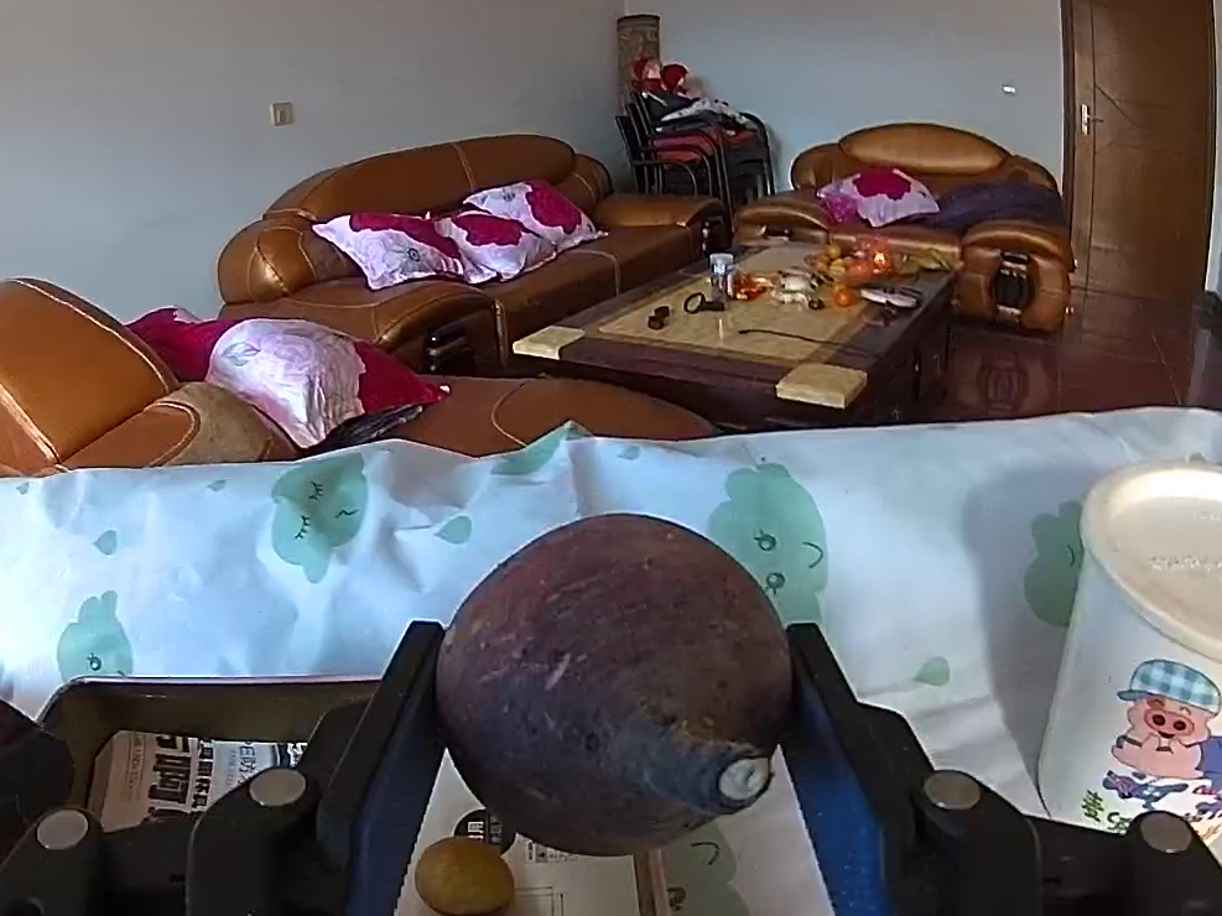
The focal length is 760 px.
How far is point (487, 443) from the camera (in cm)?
138.5
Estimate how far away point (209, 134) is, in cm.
227.5
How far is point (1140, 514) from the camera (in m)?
0.176
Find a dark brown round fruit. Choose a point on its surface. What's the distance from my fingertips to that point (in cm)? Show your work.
Where the fingertips would meet: pixel (615, 654), depth ≈ 12.9 cm
Dark brown round fruit: pixel (615, 672), depth ≈ 8.9 cm
Forward = object depth − fingertip depth = 8.9 − 12.9 = -4.0 cm
Right of the fingertips ≈ 0.0 cm
Down from the fingertips ≈ -0.9 cm
Total distance = √(forward² + right² + down²) = √((-4.0)² + 0.0² + (-0.9)²) = 4.1 cm
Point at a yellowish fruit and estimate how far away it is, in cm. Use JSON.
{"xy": [458, 873], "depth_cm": 17.5}
